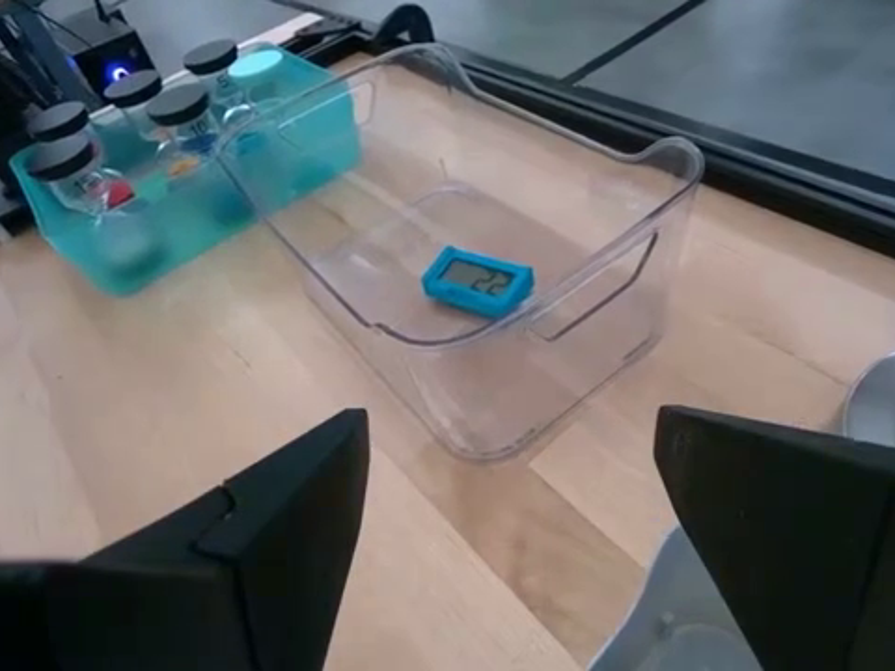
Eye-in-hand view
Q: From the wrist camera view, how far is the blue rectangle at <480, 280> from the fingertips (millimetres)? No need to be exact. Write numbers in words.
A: two hundred seventy-eight millimetres
